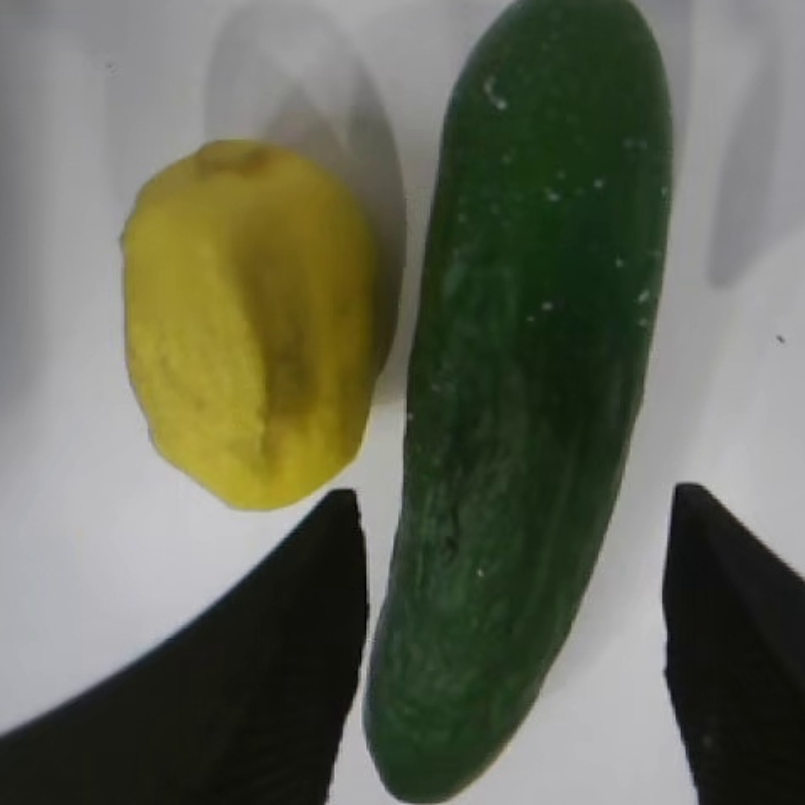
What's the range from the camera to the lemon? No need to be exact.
6in.

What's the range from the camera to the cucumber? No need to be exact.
5in.

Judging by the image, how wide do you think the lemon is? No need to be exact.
2in.

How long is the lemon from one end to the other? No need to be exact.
3in.

